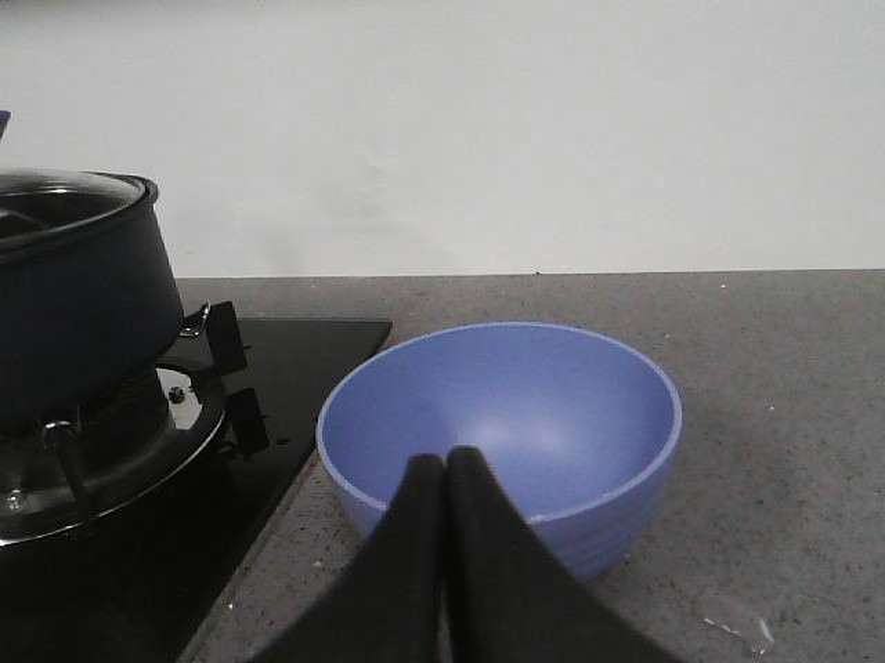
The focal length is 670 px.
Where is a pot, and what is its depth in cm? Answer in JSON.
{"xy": [76, 297], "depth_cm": 32.0}
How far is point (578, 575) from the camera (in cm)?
23.9
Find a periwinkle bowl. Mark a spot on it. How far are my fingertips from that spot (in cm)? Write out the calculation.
Where the fingertips would meet: at (451, 500), depth ≈ 11.7 cm
Periwinkle bowl: at (505, 428), depth ≈ 34.5 cm
Ahead = object depth - fingertip depth = 34.5 - 11.7 = 22.8 cm
Right of the fingertips ≈ 2.9 cm
Down from the fingertips ≈ 2.5 cm
Total distance = √(ahead² + right² + down²) = √(22.8² + 2.9² + 2.5²) = 23.1 cm
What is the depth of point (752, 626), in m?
0.258
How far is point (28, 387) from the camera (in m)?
0.316
